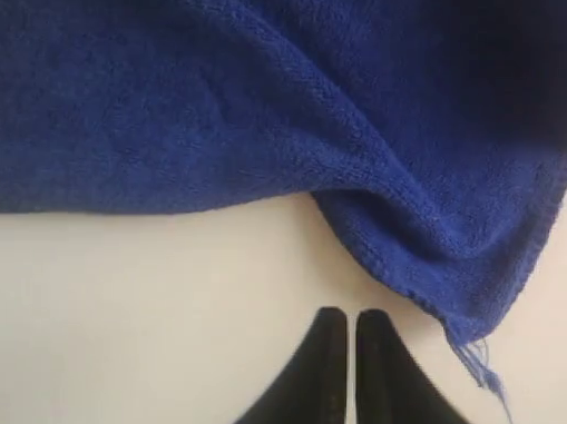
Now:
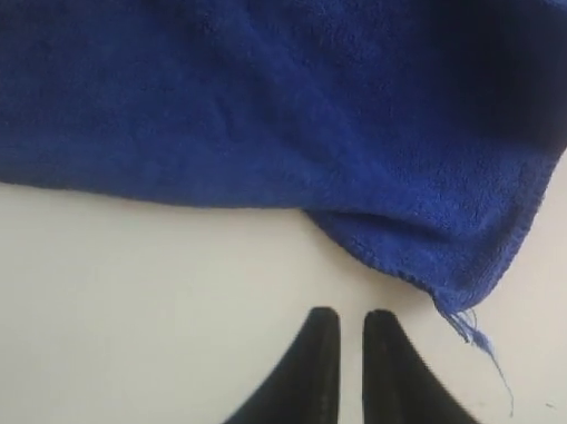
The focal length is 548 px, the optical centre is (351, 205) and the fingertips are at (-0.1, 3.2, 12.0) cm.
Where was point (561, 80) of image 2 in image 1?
out of view
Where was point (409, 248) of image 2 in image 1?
[417, 263]
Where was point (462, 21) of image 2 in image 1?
[473, 1]
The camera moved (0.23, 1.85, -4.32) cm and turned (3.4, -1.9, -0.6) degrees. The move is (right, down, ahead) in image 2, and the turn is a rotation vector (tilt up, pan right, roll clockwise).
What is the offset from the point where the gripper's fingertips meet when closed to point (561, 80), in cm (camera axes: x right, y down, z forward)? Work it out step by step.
Same point in image 1: out of view, so can't triangulate
Depth by eye ≈ 24.9 cm
Right of the camera = (x - centre x) * depth / focal length = (561 - 351) * 24.9 / 548 = 9.5 cm
Down from the camera = (y - centre y) * depth / focal length = (80 - 205) * 24.9 / 548 = -5.7 cm
Offset = (right, down, depth) - fingertips = (9.5, -5.7, 24.9) - (-0.1, 3.2, 12.0) = (9.6, -8.9, 12.9) cm
Between the fingers? no
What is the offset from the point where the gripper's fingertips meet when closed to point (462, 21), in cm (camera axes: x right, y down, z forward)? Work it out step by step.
Same point in image 1: (473, 1)
Lens distortion: small
Without the rotation = (473, 1) rotated by (-3.4, 1.9, 0.6) degrees = (492, 37)
Parallax in x = 492 - 462 = 30 px
Pixels from centre = 492 - 351 = 141 px
Depth = (focal length * move right - pixels from centre * move ahead) / parallax = (548 * 0.23 - 141 * (-4.32)) / 30 = (126.04 - (-609.12)) / 30 = 735.16 / 30 = 24.5 cm
Right of the camera = (x - centre x) * depth / focal length = (462 - 351) * 24.5 / 548 = 5.0 cm
Down from the camera = (y - centre y) * depth / focal length = (21 - 205) * 24.5 / 548 = -8.2 cm
Offset = (right, down, depth) - fingertips = (5.0, -8.2, 24.5) - (-0.1, 3.2, 12.0) = (5.1, -11.4, 12.5) cm
Between the fingers? no
